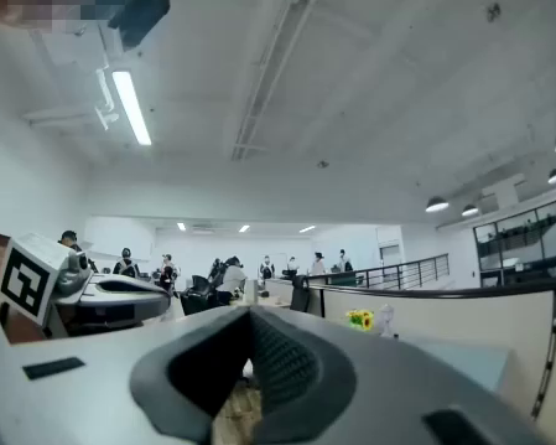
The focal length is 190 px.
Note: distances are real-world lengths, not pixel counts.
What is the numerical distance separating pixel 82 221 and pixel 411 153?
22.780ft

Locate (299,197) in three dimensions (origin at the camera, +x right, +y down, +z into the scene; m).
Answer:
(0.441, -0.510, 3.863)

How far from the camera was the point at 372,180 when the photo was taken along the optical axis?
465.8 centimetres

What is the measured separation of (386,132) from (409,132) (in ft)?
1.64

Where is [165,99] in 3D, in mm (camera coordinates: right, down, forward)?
(-1490, -1664, 1941)

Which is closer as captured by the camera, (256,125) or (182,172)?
(256,125)

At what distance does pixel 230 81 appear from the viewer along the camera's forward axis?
1.94 meters

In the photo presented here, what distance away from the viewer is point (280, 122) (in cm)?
293.0

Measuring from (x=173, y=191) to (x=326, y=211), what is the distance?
122.38 inches

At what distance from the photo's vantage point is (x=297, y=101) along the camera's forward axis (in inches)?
99.62

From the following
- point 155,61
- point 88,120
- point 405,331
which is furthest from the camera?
point 88,120

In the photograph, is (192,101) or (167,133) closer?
(192,101)

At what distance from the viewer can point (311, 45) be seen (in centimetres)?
167.9

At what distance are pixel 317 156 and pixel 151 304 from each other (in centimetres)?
427.5

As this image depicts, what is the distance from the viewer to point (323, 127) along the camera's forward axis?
309.8cm

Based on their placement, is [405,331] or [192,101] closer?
[405,331]

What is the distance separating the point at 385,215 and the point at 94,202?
256.66 inches

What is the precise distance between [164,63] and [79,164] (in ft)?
8.31

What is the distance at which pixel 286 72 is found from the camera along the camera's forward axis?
202.9 centimetres

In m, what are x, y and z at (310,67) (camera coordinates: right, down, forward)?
(0.477, -1.988, 1.987)

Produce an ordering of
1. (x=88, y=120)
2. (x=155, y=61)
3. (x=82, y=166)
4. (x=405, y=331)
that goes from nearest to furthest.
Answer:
1. (x=405, y=331)
2. (x=155, y=61)
3. (x=88, y=120)
4. (x=82, y=166)

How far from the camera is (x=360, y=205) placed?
4384mm

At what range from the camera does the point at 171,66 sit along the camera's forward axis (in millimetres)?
1510
